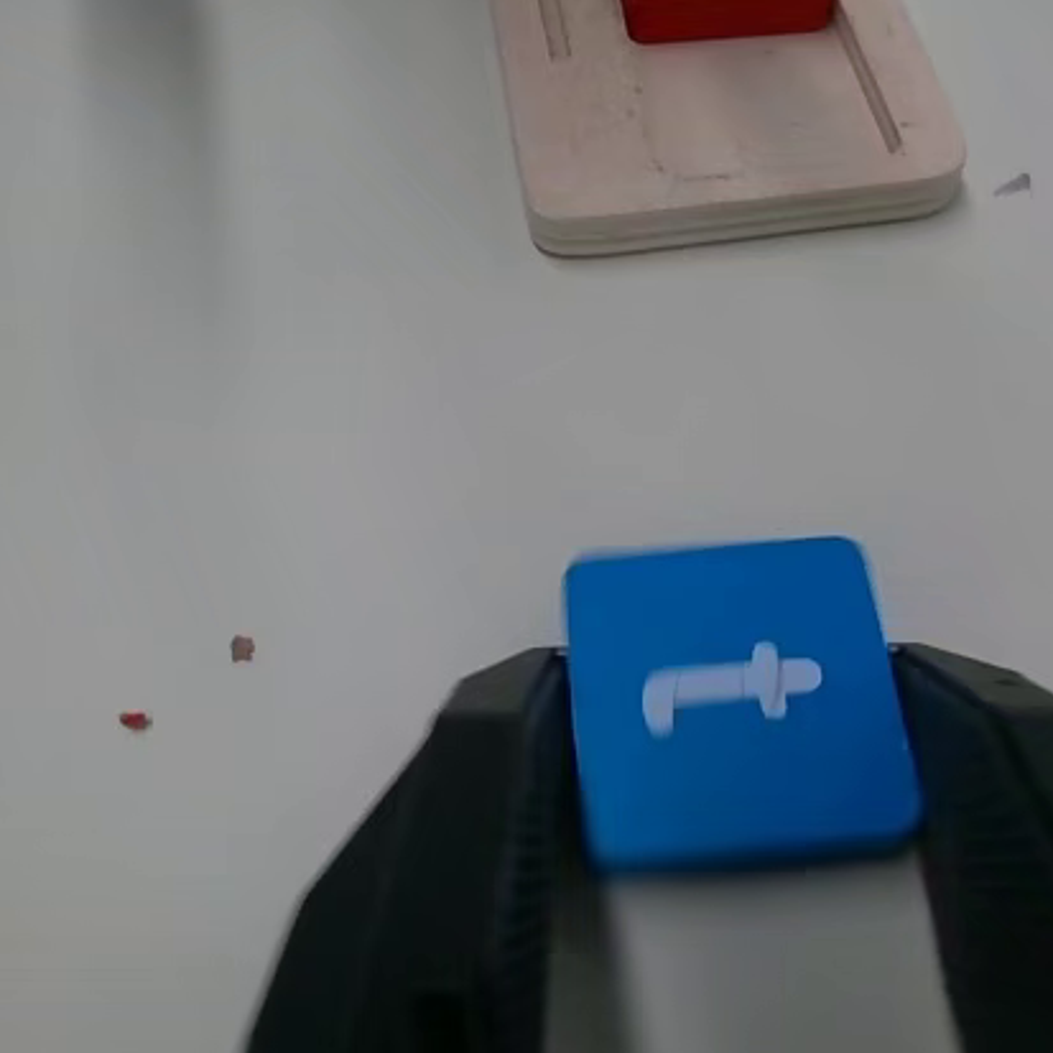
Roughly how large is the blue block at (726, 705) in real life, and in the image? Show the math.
Real size ≈ 2.9 cm
Endpoints: (575, 718), (896, 692)
Apparent size = √((896 − 575)² + (718 − 692)²) = 322 px
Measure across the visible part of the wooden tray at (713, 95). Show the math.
Real size ≈ 6.2 cm
Endpoints: (514, 119), (932, 69)
Apparent size = √((932 − 514)² + (119 − 69)²) = 421 px
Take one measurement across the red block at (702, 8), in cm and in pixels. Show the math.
Real size ≈ 3.2 cm
Endpoints: (623, 8), (832, 8)
Apparent size = 832 − 623 = 209 px
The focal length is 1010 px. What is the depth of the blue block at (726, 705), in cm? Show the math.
Depth = focal length × real size ÷ apparent size = 1010 × 2.9 ÷ 322 = 9.1 cm
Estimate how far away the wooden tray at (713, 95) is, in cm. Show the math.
Depth = focal length × real size ÷ apparent size = 1010 × 6.2 ÷ 421 = 14.9 cm
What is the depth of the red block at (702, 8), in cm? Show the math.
Depth = focal length × real size ÷ apparent size = 1010 × 3.2 ÷ 209 = 15.5 cm
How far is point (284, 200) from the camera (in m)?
0.139
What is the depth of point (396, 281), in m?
0.133
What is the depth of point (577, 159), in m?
0.138
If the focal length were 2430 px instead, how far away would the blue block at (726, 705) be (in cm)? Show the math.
Depth = focal length × real size ÷ apparent size = 2430 × 2.9 ÷ 322 = 21.9 cm
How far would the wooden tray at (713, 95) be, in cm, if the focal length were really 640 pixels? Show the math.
Depth = focal length × real size ÷ apparent size = 640 × 6.2 ÷ 421 = 9.4 cm
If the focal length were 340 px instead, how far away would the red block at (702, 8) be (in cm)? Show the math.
Depth = focal length × real size ÷ apparent size = 340 × 3.2 ÷ 209 = 5.2 cm
